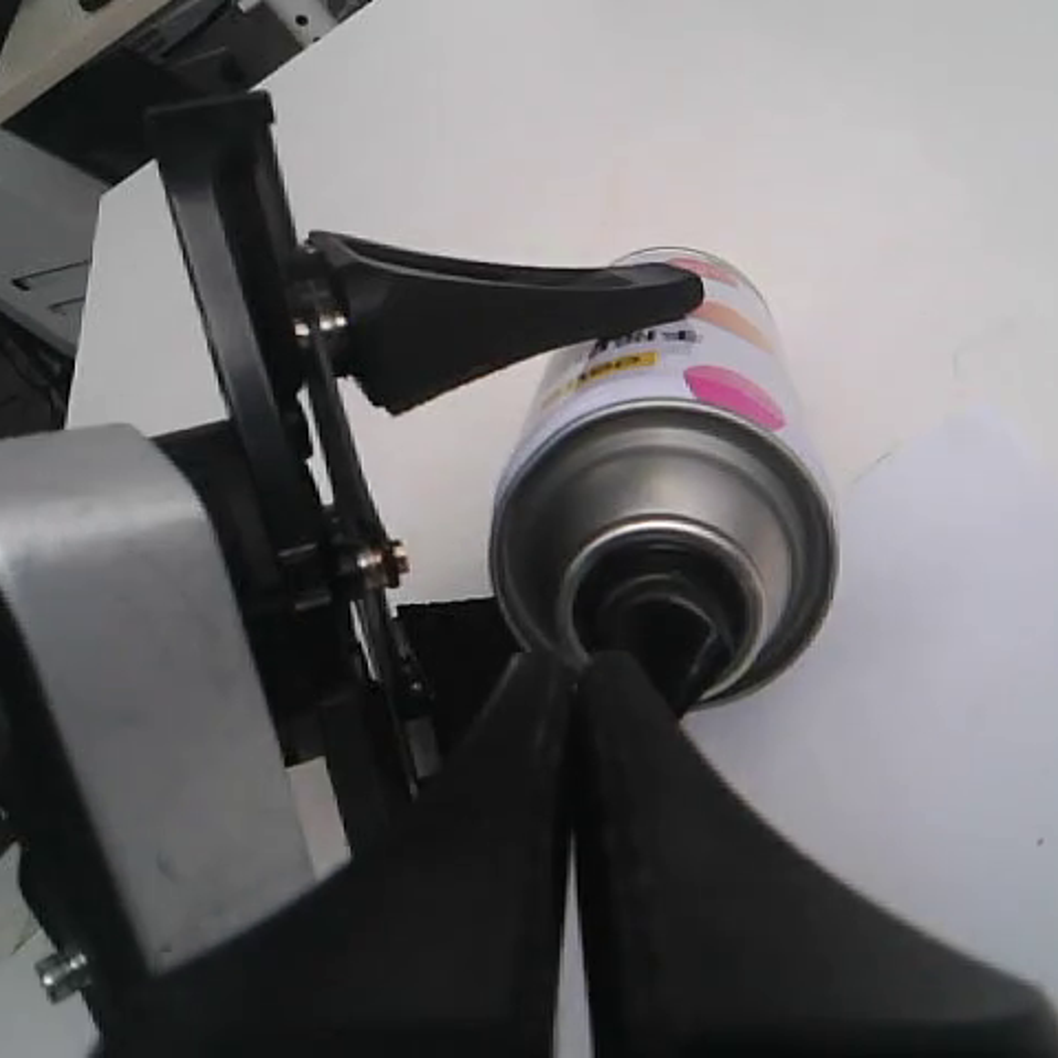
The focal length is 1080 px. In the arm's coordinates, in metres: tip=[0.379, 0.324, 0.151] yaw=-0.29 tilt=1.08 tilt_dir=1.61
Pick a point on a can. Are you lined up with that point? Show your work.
Can: pixel (664, 516)
Spot straight below the gripper: (952, 1041)
Offset right in the image ≈ 0.003 m
Offset up in the image ≈ 0.051 m
Image right, in the arm's axes = (cos(yaw), sin(yaw)) = (cos(-0.29), sin(-0.29)) = (0.958, -0.286)
Image up, in the arm's axes = (-sin(yaw), cos(yaw)) = (0.286, 0.958)
Move = offset right × image right + offset up × image up = 0.003 × (0.958, -0.286) + 0.051 × (0.286, 0.958) = (0.017, 0.048) m
Target = tip + move = (0.379, 0.324) + (0.017, 0.048) = (0.396, 0.372) m
Distance to move = √(0.017² + 0.048²) = 0.051 m
Lined up (within 0.02 m)? 0.051 ≥ 0.02, so no
